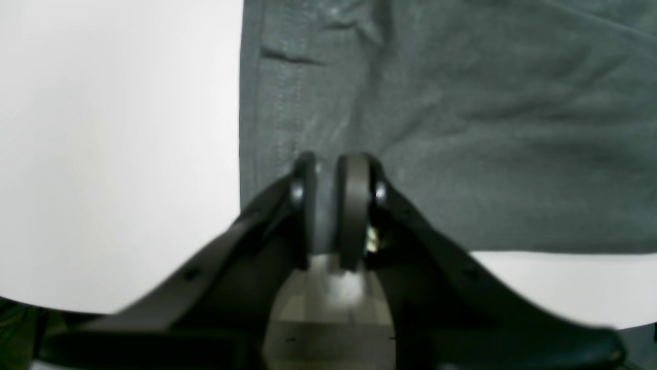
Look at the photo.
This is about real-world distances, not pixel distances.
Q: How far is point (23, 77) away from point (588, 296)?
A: Approx. 346mm.
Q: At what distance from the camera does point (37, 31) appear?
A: Approx. 132mm.
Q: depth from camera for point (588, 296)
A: Approx. 177mm.
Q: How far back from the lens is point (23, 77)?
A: Approx. 136mm.
